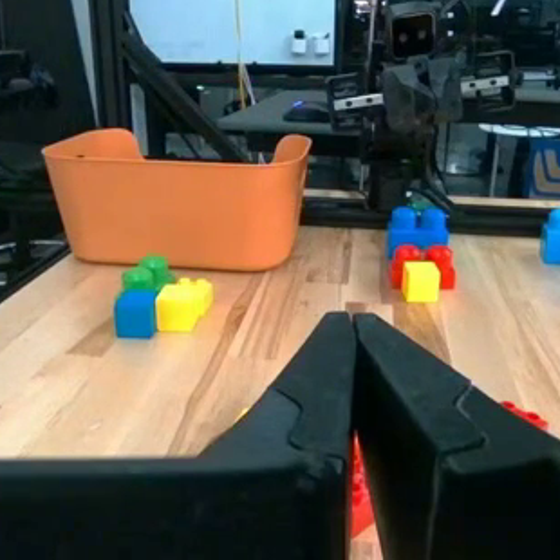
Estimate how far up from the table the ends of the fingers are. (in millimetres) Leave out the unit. 188
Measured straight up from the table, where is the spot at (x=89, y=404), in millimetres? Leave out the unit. 0
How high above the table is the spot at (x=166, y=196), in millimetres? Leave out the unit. 84
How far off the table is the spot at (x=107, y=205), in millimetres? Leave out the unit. 71
